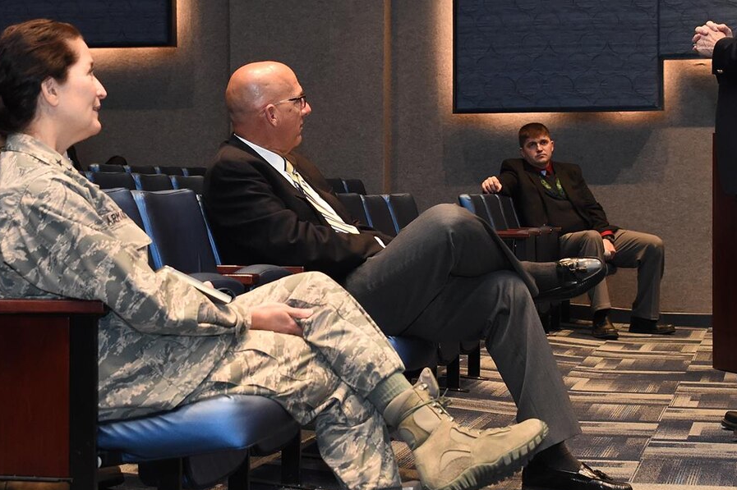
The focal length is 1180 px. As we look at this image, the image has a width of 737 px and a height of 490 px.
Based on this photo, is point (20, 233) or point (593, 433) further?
point (593, 433)

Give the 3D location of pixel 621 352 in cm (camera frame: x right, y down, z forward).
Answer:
(118, 50, 559)

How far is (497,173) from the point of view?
700 cm

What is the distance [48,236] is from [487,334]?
1.18 metres

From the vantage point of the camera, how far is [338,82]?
22.6ft

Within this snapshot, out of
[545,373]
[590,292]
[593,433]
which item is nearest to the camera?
[545,373]

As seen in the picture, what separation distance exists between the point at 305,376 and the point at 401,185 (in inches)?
206

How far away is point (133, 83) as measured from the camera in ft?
24.2

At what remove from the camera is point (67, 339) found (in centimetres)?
189

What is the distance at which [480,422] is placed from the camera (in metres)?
3.74

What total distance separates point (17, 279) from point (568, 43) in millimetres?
5275

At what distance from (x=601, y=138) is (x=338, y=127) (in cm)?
153

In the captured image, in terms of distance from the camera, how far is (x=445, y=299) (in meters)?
2.75

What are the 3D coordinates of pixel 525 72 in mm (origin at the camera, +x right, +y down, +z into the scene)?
(910, -1002, 6857)

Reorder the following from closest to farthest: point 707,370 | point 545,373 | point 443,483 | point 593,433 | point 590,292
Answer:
point 443,483 → point 545,373 → point 593,433 → point 707,370 → point 590,292

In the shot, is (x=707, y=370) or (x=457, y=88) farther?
(x=457, y=88)

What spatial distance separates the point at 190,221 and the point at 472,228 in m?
0.66

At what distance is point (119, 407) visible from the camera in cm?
192

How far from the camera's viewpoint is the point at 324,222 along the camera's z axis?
296 cm

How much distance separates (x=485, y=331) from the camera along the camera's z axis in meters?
2.75

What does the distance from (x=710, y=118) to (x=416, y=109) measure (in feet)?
5.53

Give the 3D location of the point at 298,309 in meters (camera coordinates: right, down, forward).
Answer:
(-0.12, 0.11, 2.05)
